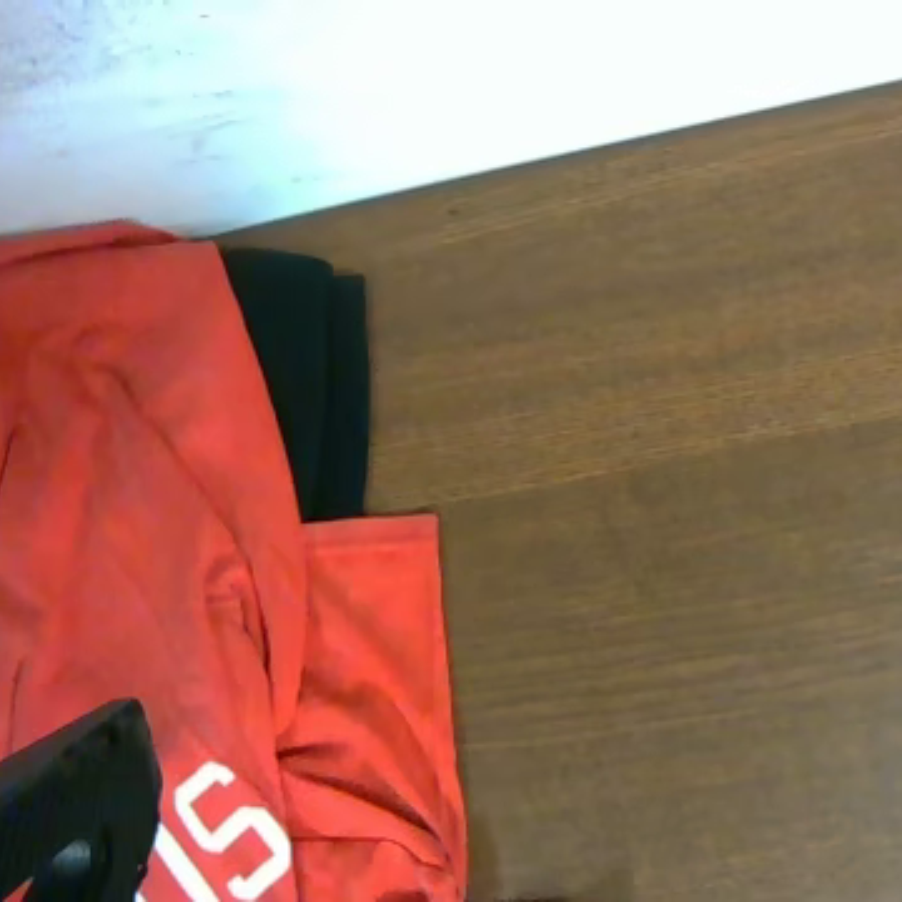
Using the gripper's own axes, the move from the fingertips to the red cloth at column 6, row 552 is 0.228 m to the left, 0.113 m down and 0.212 m forward.
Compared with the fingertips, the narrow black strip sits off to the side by 0.108 m to the left.
